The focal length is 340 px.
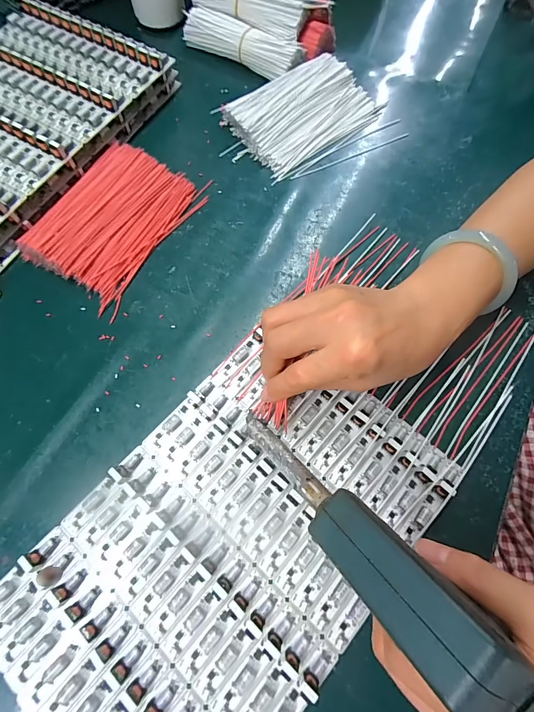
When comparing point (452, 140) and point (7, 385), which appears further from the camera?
point (452, 140)

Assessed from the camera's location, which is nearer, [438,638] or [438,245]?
[438,638]

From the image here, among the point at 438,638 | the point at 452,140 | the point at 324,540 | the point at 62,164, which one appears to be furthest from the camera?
the point at 452,140

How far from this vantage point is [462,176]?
35.3 cm

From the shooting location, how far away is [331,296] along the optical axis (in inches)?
8.61

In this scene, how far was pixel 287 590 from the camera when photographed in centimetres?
23.0

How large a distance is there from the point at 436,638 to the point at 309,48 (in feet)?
1.710

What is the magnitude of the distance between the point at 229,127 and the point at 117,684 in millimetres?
485

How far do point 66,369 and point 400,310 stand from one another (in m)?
0.261

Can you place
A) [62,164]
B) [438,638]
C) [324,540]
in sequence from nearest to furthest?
[438,638] < [324,540] < [62,164]

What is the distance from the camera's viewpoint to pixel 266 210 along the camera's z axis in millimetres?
339

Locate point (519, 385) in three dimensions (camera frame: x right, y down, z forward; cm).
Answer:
(20.5, 2.4, 27.7)

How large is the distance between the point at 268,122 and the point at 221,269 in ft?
0.573

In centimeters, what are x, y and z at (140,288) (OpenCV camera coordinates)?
(-11.4, -6.1, 30.9)

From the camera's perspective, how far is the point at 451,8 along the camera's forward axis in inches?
18.46

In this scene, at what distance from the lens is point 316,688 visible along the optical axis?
205mm

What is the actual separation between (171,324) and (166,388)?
58mm

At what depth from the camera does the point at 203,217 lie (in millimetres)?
338

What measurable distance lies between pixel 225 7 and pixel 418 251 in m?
0.366

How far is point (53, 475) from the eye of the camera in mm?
253

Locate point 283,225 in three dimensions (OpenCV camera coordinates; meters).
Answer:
(0.016, -0.127, 0.334)

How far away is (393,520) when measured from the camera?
0.244 meters

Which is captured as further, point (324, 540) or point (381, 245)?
point (381, 245)
